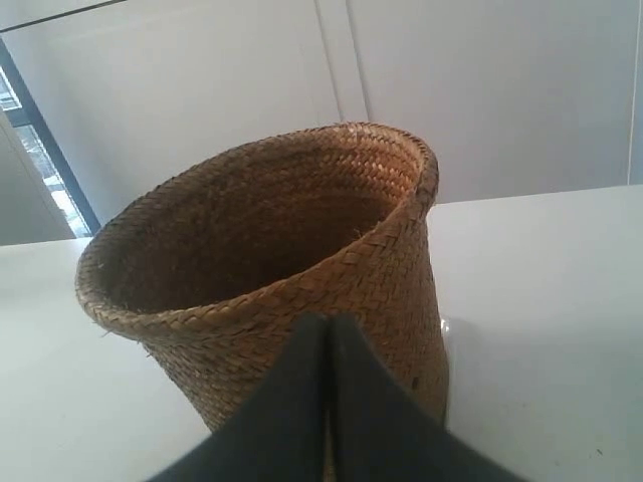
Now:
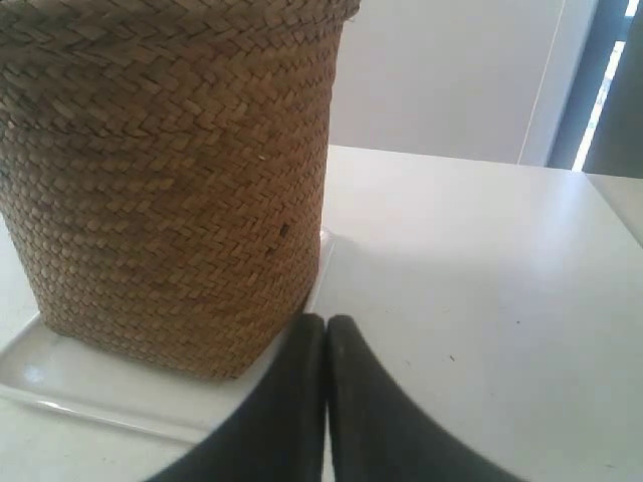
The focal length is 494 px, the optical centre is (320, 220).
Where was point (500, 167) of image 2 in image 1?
[606, 195]
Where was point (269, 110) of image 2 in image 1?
[383, 309]
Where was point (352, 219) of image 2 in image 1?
[465, 298]
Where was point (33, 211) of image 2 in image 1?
[219, 416]
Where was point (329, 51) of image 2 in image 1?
[419, 235]
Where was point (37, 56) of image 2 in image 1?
[211, 341]
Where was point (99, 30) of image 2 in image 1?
[253, 322]
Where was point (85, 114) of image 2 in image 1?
[249, 362]
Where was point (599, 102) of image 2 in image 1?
out of view
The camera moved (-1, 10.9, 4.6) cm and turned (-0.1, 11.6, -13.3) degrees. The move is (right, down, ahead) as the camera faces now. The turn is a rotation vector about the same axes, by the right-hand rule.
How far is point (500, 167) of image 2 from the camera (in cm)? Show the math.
Match in image 1: (606, 195)
Lens distortion: small
With the camera's turn undone = (606, 195) rotated by (0.1, -11.6, 13.3) degrees = (484, 246)
Parallax in y = 246 - 167 = 79 px
Pixels from centre = 246 - 220 = 26 px
Depth = (focal length * move down - pixels from centre * move ahead) / parallax = (494 * 10.9 - 26 * 4.6) / 79 = (5384.6 - 119.6) / 79 = 5265 / 79 = 66.6 cm
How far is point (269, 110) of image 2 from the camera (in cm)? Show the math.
Match in image 1: (383, 309)
Lens distortion: small
With the camera's turn undone = (383, 309) rotated by (0.1, -11.6, 13.3) degrees = (261, 309)
Parallax in y = 309 - 110 = 199 px
Pixels from centre = 309 - 220 = 89 px
Depth = (focal length * move down - pixels from centre * move ahead) / parallax = (494 * 10.9 - 89 * 4.6) / 199 = (5384.6 - 409.4) / 199 = 4975.2 / 199 = 25.0 cm
